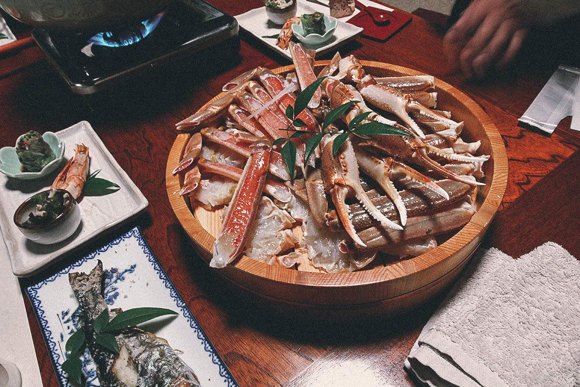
i need the depth for the small cup with food near [48, 216]

0.468 m

Length of the straight line joining the pile of crab legs near [338, 170] and the small cup with food near [48, 216]?

0.304 m

Which is at less depth: the pile of crab legs near [338, 170] or the green leaf-shaped small dish near [316, 37]?

The pile of crab legs

